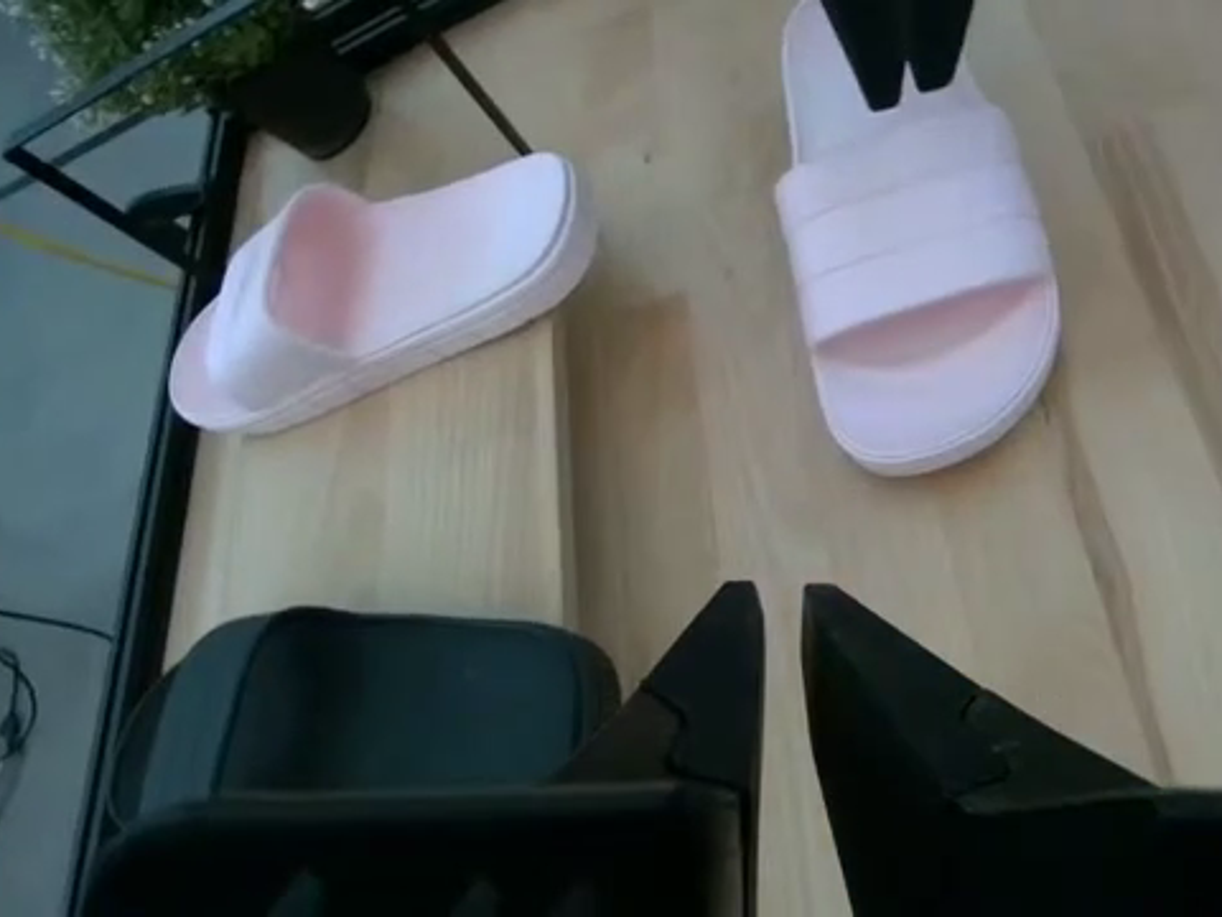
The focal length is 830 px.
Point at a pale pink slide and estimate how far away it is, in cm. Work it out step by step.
Pixel: (912, 225)
Edge pixels: (790, 253), (1034, 200)
Span in the image = sqrt((1034 - 790)**2 + (253 - 200)**2) = 250 px
Real span ~ 9.3 cm
Distance from the camera = focal length * real span / span in the image = 830 * 9.3 / 250 = 30.9 cm
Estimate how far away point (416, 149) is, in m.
0.55
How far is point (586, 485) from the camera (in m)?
0.40
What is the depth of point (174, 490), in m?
0.51
